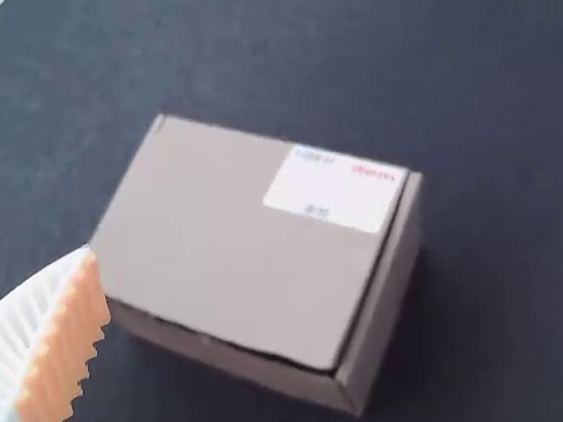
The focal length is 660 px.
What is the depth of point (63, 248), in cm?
47.4
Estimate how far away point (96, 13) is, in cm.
62.8
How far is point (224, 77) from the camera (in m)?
0.550
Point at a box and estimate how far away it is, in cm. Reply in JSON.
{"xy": [256, 255], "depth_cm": 34.4}
